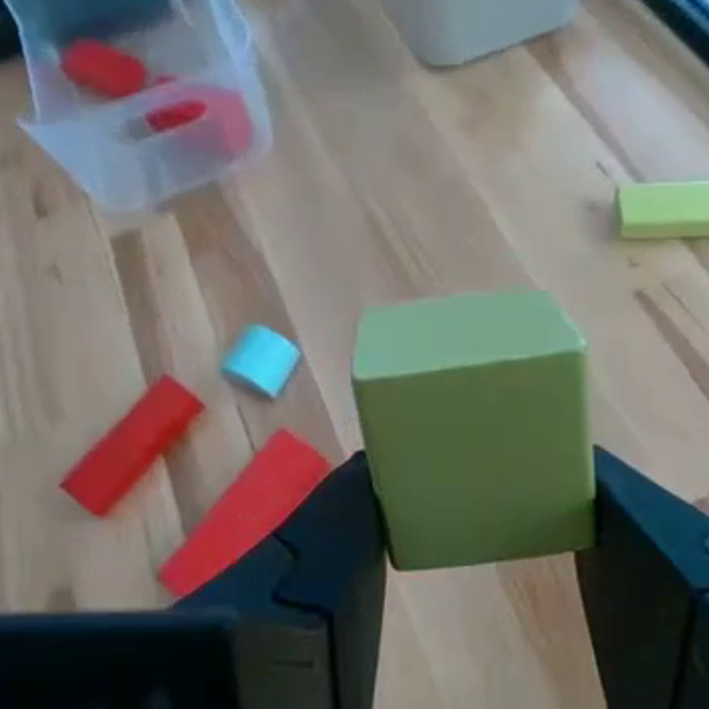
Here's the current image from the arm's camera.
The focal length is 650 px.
Side to side, the width of the yellow-green cube at (478, 448) is about one inch.
